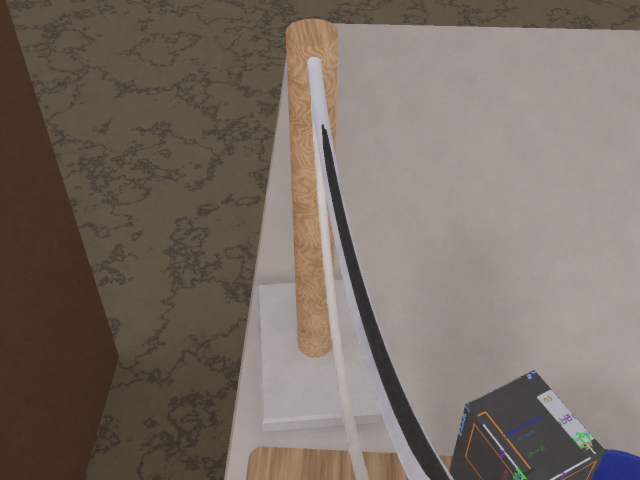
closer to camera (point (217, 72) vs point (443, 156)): point (443, 156)
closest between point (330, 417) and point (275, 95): point (330, 417)
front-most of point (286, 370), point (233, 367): point (286, 370)
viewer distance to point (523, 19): 7.8 ft
